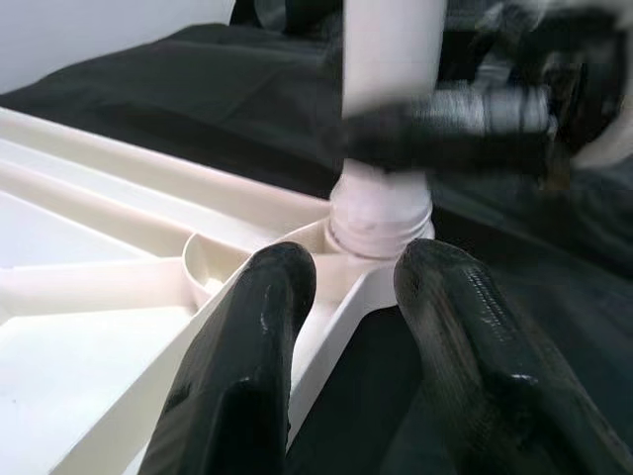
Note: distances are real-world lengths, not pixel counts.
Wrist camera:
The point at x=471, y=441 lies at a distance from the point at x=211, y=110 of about 0.359 meters.
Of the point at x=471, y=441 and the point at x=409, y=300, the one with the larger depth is the point at x=409, y=300.
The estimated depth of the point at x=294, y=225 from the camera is 0.221 meters.
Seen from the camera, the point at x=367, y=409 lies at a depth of 0.173 meters.
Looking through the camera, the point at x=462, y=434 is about 0.063 meters away.
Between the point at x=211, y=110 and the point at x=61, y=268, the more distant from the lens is the point at x=211, y=110.
